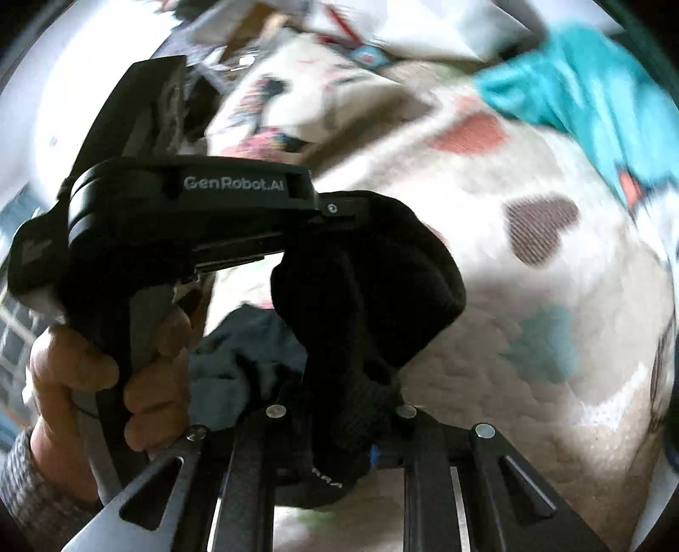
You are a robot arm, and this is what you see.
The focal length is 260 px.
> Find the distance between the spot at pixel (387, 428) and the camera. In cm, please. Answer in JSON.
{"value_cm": 7.8}
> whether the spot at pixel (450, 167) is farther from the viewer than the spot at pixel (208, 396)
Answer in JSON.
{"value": true}
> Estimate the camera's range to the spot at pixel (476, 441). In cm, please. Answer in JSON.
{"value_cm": 6.1}
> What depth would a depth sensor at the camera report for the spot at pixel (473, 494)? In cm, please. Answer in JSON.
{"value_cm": 4.8}
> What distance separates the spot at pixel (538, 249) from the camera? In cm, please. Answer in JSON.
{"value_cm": 15.6}
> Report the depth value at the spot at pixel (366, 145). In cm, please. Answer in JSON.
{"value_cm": 38.7}
